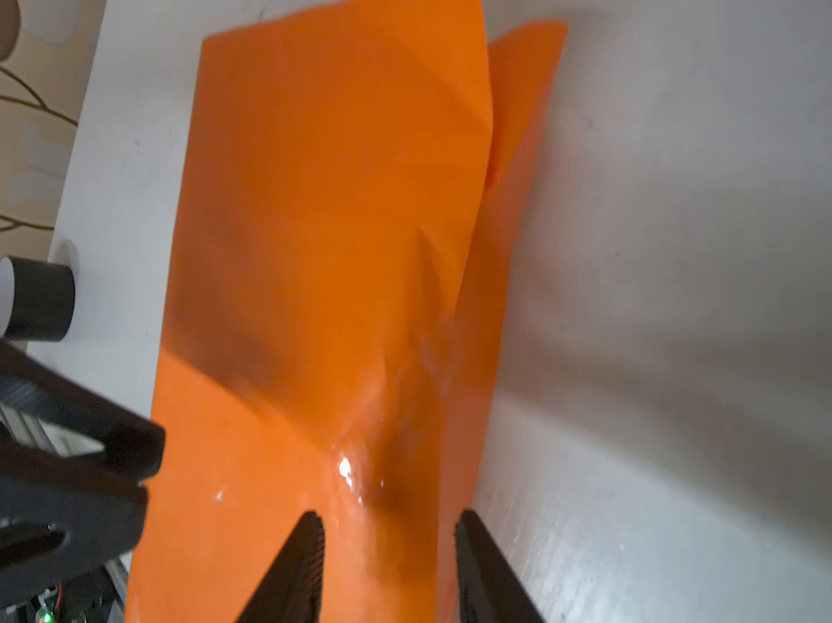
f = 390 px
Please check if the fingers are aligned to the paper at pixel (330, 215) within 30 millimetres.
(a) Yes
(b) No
b
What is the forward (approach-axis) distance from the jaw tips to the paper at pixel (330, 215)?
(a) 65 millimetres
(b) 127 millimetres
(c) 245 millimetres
a
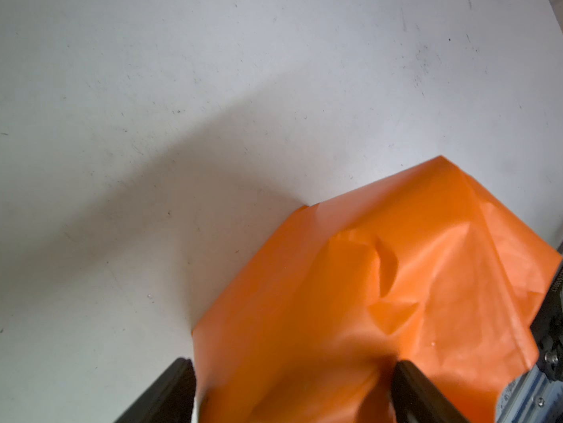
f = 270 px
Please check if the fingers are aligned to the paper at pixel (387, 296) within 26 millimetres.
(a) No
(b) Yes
a
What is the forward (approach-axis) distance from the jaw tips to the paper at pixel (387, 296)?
8 millimetres
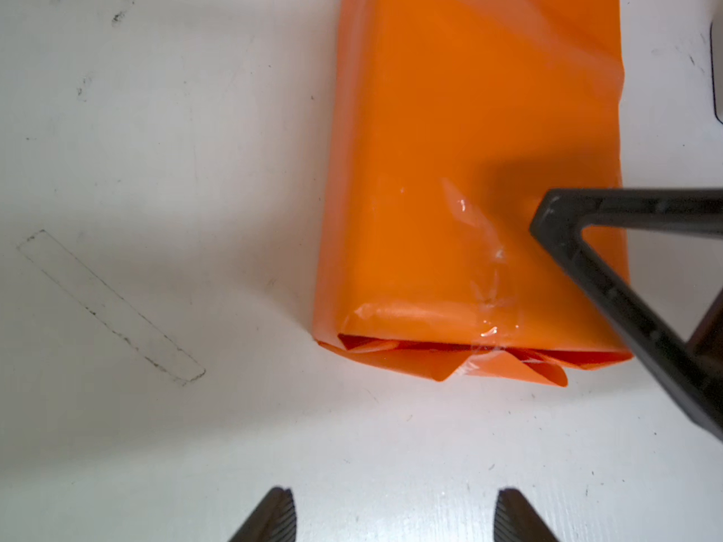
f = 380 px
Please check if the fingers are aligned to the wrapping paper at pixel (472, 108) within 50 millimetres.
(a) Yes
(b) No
b
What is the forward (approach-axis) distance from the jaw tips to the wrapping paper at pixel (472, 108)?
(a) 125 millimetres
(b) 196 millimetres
a
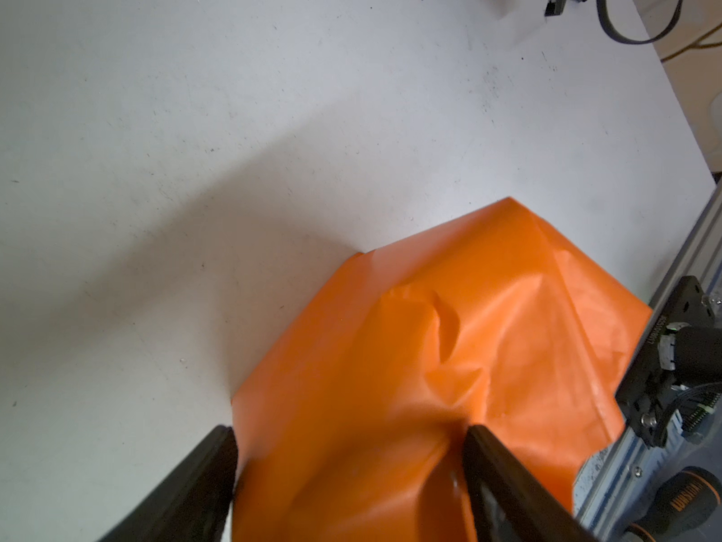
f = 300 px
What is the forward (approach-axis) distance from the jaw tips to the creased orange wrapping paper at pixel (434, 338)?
7 millimetres
